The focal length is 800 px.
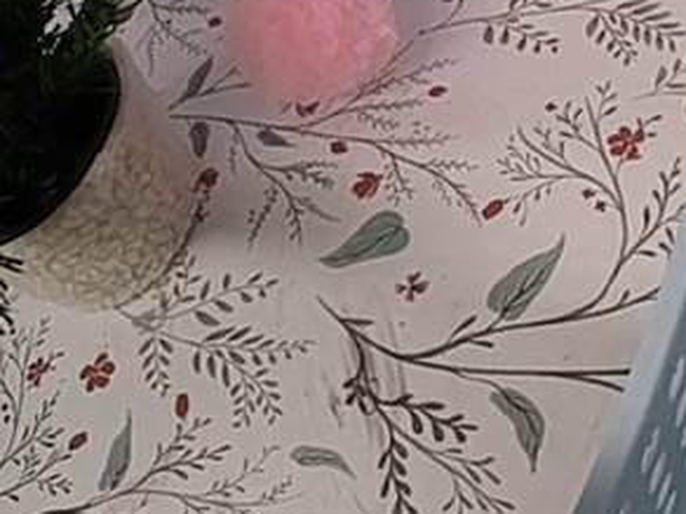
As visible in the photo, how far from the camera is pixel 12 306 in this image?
353mm

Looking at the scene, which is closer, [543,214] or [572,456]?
[572,456]

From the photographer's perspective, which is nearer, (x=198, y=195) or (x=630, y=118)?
(x=630, y=118)

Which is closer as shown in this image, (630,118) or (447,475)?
(447,475)

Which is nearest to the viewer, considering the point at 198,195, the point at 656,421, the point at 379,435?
the point at 656,421

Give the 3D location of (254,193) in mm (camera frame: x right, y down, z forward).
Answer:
(-35, -25, 320)

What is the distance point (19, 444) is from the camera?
0.306 metres

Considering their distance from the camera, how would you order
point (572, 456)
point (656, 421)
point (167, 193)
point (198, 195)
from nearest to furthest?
point (656, 421), point (572, 456), point (167, 193), point (198, 195)

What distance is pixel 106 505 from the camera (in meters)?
0.273

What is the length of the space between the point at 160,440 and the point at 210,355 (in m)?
0.036

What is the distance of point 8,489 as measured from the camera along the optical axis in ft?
0.971

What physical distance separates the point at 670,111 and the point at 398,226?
0.339 ft

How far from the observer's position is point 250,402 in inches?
10.67

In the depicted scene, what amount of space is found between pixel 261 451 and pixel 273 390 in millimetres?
22

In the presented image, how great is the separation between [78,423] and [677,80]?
0.840ft

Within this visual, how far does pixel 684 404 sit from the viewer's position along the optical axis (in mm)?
157

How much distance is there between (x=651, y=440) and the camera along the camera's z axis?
142mm

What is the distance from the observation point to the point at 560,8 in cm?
29.8

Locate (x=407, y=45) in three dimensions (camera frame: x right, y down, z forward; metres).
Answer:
(0.028, -0.087, 0.324)

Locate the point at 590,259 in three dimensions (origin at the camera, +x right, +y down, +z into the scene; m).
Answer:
(0.078, 0.001, 0.243)

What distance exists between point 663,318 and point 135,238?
20.9 centimetres

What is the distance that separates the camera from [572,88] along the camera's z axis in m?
0.277

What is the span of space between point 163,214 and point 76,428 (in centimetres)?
9.2
